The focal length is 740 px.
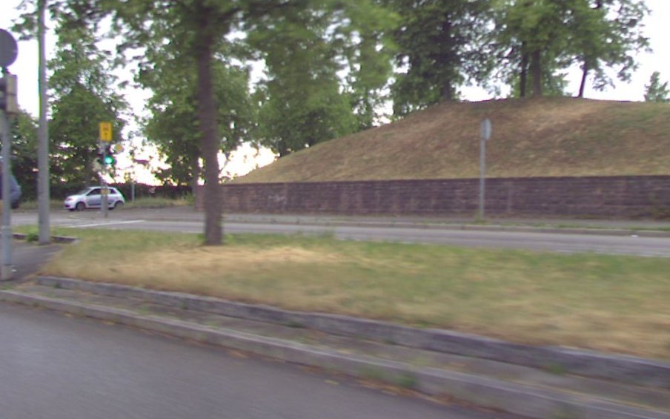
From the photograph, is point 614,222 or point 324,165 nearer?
point 614,222

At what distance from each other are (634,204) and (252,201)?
15663 mm

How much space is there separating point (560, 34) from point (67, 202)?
109ft

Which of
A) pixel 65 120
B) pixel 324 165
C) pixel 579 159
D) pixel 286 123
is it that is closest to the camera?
pixel 579 159

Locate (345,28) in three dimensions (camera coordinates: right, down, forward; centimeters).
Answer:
(16, -238, 994)

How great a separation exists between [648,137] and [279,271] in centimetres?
1823

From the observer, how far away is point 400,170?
2794 cm

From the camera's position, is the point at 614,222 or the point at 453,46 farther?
the point at 453,46

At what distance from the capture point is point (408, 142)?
30.5m

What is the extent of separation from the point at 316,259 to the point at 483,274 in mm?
2714

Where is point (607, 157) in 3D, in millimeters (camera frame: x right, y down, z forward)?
(8898, -1645, 23505)

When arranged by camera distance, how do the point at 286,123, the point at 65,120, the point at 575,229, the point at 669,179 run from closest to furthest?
1. the point at 575,229
2. the point at 669,179
3. the point at 286,123
4. the point at 65,120

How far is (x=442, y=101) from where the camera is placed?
33.7m

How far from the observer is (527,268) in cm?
912

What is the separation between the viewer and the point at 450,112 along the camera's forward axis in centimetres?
3226

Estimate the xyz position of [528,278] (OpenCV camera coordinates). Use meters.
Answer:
(2.28, 0.78, 8.58)

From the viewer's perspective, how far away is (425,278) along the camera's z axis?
907 cm

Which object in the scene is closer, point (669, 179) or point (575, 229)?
point (575, 229)

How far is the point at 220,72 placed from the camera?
42.3 metres

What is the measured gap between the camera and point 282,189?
2955 cm

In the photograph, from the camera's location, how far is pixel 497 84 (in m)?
40.0

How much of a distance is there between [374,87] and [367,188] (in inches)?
663

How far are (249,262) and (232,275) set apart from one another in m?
1.21
